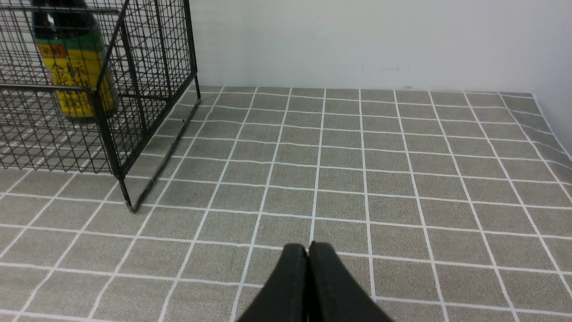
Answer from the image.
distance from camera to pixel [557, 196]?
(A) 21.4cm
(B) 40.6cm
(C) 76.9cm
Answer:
B
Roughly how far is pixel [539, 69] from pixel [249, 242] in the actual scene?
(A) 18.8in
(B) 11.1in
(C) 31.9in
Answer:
A
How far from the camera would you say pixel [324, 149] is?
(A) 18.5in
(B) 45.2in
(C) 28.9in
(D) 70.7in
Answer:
A
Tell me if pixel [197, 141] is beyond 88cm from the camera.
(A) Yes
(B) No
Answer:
B
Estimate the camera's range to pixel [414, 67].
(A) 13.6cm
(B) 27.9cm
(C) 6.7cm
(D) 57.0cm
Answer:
D
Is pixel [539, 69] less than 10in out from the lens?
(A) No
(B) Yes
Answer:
A
